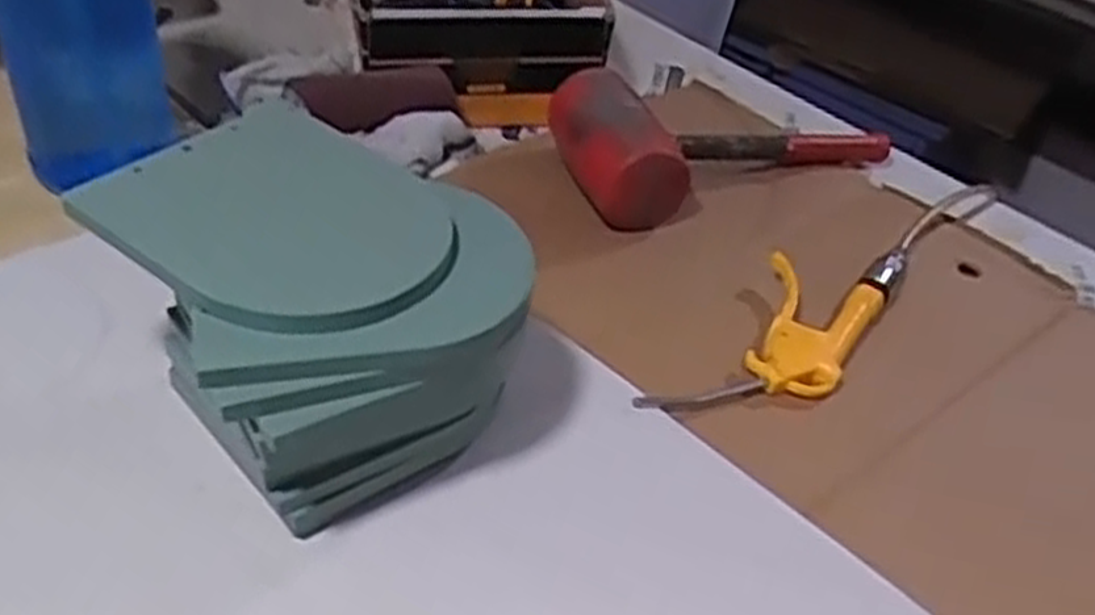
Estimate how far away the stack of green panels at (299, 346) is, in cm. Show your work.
Edge pixels: (233, 118), (440, 464)
Actual span ≈ 22.3 cm
Apparent span = √((440 - 233)² + (464 - 118)²) = 403 px
Focal length ≈ 1040 px
Distance = focal length × actual span / apparent span = 1040 × 22.3 / 403 = 57.5 cm
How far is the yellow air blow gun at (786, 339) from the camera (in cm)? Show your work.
Edge pixels: (632, 403), (905, 253)
Actual span ≈ 21.8 cm
Apparent span = √((905 - 632)² + (403 - 253)²) = 311 px
Distance = focal length × actual span / apparent span = 1040 × 21.8 / 311 = 72.9 cm
